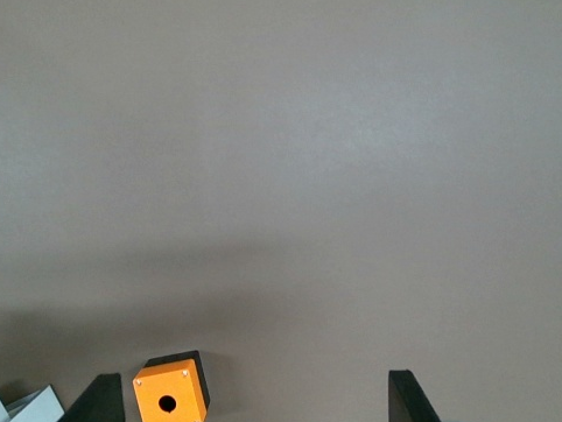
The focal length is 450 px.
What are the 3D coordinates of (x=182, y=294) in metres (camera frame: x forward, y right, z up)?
(0.605, -0.132, -0.112)

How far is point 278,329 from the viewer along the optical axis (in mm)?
606

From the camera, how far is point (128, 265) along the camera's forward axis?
0.603 meters

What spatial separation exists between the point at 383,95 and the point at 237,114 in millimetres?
189

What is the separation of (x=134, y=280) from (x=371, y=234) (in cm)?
32.1

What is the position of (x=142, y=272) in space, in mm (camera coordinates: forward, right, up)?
(604, -185, -82)

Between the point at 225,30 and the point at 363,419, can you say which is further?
the point at 363,419

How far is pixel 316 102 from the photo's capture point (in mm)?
580

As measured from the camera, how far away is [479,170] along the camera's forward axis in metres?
0.583

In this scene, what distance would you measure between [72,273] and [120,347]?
4.72 inches

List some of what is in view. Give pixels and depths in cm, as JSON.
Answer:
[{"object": "orange box", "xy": [168, 395], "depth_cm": 56.1}]

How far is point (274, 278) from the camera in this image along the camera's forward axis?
1.969ft

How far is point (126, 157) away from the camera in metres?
0.592

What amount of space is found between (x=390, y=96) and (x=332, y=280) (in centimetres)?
25.0

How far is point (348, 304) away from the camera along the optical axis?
601 millimetres

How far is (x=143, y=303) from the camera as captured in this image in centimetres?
60.7
